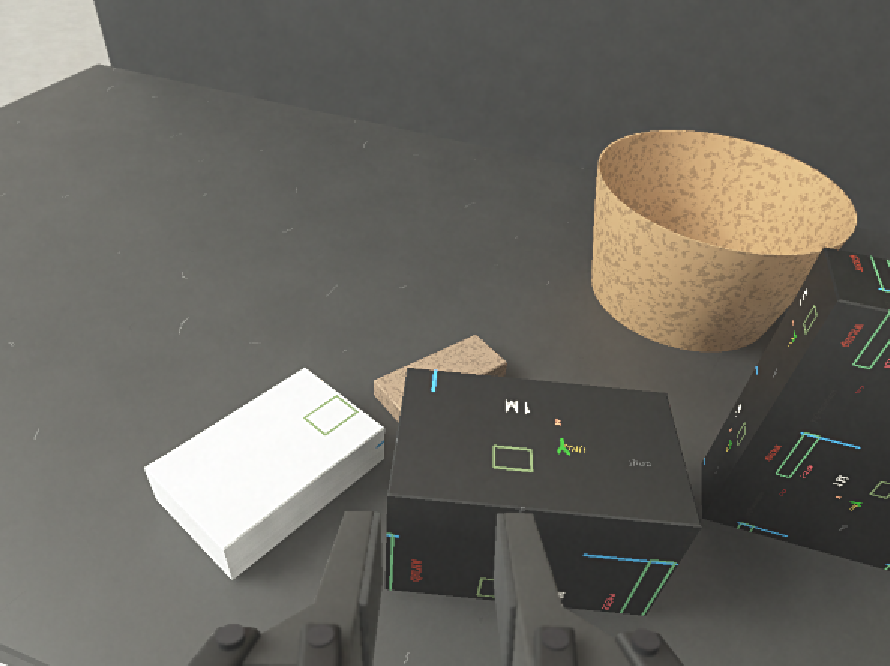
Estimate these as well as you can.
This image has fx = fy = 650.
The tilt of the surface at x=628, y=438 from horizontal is 0°.
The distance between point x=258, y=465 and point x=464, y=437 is 0.123 m.
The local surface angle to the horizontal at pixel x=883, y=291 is 0°.
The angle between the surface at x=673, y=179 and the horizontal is 79°.
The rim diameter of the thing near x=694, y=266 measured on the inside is 0.184 m.
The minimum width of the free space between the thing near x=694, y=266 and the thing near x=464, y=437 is 0.133 m.
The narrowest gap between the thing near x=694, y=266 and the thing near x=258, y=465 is 0.224 m.
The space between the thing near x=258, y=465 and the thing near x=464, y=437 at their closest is 0.012 m.
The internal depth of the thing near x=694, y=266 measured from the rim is 0.100 m.
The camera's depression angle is 41°.
